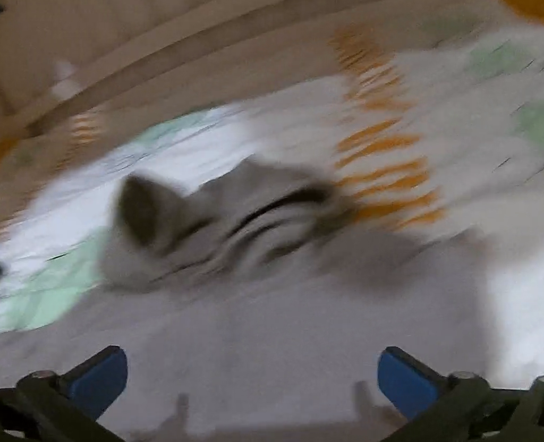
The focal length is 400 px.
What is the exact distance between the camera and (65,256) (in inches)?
21.14

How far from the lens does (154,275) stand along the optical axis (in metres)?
0.323

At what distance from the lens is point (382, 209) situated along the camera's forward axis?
33.2cm

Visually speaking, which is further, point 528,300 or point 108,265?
point 108,265

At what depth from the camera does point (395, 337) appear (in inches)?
8.27

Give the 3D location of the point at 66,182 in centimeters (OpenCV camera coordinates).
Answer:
(-49.1, -10.2, 86.9)

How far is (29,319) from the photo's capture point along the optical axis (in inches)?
16.66

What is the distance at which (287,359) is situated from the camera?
225 mm

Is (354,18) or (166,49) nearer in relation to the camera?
(354,18)

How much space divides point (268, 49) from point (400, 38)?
354 mm

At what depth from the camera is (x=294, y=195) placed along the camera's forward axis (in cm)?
31.6

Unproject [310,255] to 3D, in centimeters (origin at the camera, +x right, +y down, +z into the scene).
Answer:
(2.9, 2.5, 29.5)

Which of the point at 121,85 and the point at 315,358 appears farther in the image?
the point at 121,85

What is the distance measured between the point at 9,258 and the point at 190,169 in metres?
0.396

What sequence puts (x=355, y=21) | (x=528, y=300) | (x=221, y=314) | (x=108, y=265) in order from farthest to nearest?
(x=355, y=21)
(x=108, y=265)
(x=221, y=314)
(x=528, y=300)

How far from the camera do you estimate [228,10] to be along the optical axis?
947 mm

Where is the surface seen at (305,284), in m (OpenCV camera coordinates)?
(0.023, 0.044, 0.274)

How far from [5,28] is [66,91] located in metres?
0.385

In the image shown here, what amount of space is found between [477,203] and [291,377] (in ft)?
0.640

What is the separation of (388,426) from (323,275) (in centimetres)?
12.5

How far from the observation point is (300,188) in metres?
0.313

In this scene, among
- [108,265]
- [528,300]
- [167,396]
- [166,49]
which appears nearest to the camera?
[528,300]

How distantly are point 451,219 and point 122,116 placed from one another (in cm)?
102.7
